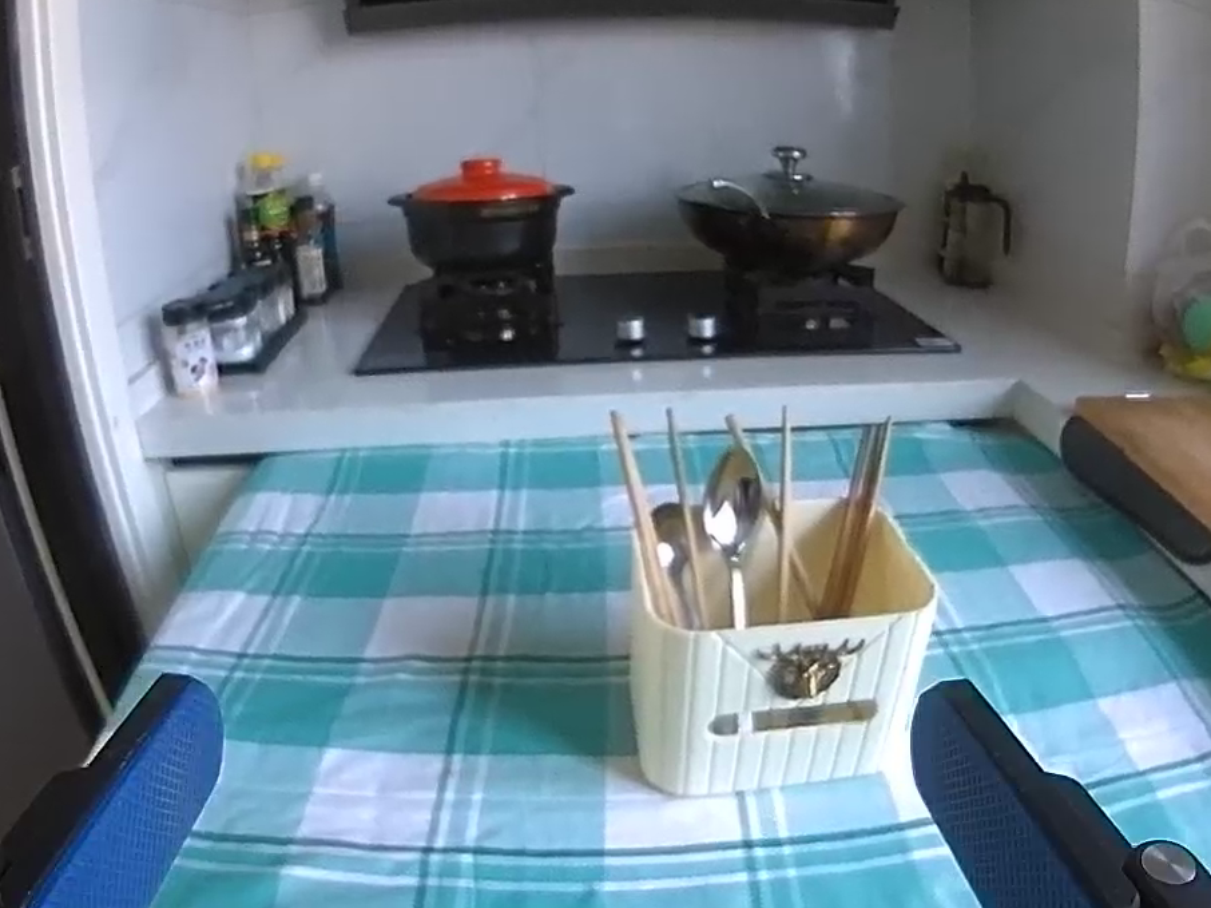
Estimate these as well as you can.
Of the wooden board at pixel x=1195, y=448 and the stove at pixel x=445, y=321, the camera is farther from the stove.
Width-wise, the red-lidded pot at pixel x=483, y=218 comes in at twenty centimetres.
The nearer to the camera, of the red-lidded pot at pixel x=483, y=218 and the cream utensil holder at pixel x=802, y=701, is the cream utensil holder.
